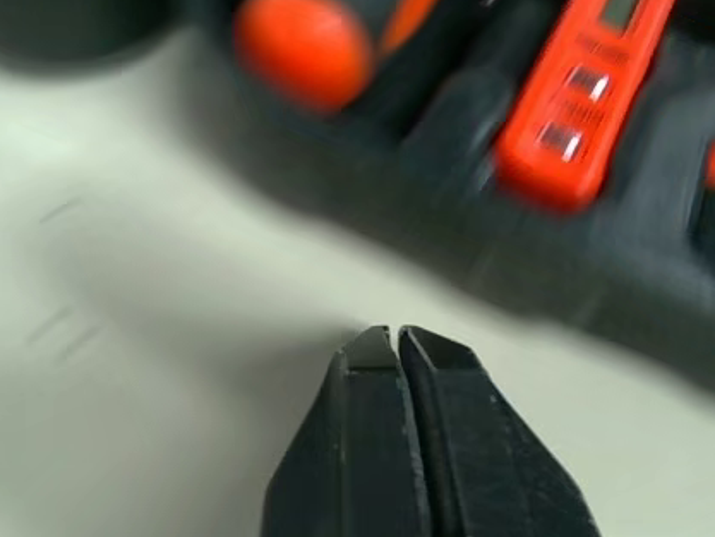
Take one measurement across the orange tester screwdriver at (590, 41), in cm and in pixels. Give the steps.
True span ~ 1.7 cm
Edges: (556, 25), (647, 69)
Span in pixels = sqrt((647 - 556)**2 + (69 - 25)**2) = 101 px
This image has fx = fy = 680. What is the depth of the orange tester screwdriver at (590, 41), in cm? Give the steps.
Depth = focal length * true span / span in pixels = 680 * 1.7 / 101 = 11.4 cm
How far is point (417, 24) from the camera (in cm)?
11.7
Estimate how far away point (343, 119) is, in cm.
10.6
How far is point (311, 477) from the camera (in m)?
0.064
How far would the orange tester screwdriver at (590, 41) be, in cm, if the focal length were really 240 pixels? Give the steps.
Depth = focal length * true span / span in pixels = 240 * 1.7 / 101 = 4.0 cm
